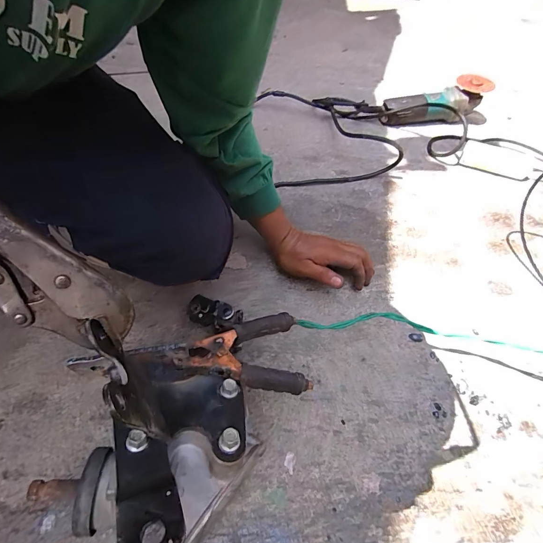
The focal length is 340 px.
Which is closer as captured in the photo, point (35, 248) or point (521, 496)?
point (35, 248)

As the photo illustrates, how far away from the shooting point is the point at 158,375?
0.341 m

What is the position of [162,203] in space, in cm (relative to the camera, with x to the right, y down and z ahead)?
(-11.7, -7.3, 35.6)

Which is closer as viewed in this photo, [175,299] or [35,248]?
[35,248]

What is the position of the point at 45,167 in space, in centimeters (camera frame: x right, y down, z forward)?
(-21.2, -9.7, 31.1)

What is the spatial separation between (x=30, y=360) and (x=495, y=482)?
582 mm

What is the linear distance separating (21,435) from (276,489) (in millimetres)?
292

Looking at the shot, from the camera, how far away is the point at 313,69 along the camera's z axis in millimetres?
1029

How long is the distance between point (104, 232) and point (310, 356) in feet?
0.974

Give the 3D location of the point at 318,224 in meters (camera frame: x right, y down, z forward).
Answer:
(0.086, -0.087, 0.614)

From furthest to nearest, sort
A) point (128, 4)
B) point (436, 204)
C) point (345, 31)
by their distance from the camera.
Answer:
point (345, 31) > point (436, 204) > point (128, 4)

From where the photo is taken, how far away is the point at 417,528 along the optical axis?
0.362 m

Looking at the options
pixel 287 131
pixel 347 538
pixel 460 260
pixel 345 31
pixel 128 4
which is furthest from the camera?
pixel 345 31

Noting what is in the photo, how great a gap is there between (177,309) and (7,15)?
359 mm

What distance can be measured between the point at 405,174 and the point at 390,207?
12.6cm

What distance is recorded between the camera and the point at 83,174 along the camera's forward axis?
1.079 ft

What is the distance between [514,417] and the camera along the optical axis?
438 millimetres

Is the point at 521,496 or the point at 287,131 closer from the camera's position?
the point at 521,496

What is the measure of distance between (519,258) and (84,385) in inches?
28.20

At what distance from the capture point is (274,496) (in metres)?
0.368

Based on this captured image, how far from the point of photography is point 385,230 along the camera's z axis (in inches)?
24.46

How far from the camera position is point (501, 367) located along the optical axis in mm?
479

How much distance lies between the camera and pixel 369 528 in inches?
14.14
